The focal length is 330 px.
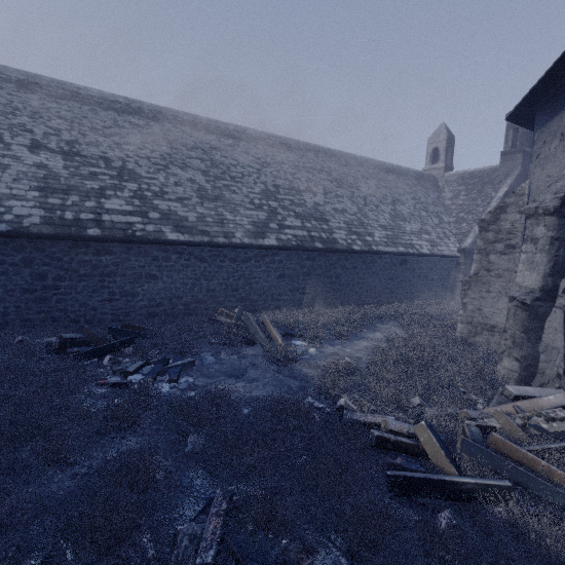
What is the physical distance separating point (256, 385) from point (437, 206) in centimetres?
1975

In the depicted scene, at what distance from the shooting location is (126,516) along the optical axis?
3162 millimetres

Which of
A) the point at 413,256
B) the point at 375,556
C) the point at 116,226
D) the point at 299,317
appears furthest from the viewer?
the point at 413,256

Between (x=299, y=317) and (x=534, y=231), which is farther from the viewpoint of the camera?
(x=299, y=317)

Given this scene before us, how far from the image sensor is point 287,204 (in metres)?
14.1

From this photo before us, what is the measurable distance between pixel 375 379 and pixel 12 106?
47.5 ft

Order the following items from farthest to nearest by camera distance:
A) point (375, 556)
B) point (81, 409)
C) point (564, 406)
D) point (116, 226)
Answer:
1. point (116, 226)
2. point (564, 406)
3. point (81, 409)
4. point (375, 556)

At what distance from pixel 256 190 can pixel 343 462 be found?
38.4ft

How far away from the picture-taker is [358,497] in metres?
3.62

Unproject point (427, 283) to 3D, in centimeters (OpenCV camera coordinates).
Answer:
(752, -3, 1745)

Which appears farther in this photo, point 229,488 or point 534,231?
point 534,231

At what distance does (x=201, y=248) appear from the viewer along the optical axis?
10.7 meters

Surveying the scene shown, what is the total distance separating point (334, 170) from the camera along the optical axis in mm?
19028

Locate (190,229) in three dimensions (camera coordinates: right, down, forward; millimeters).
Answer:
(-3019, -1751, 10542)

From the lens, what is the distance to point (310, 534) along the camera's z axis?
128 inches

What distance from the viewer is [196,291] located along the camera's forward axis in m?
10.8

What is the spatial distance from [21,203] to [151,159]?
16.6 ft

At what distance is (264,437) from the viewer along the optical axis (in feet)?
15.0

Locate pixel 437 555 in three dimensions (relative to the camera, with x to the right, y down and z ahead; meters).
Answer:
(1.43, 2.53, 3.26)

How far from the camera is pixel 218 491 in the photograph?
383 centimetres

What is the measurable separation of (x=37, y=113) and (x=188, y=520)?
1387 centimetres

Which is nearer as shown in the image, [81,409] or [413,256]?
[81,409]

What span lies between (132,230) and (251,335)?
4699mm
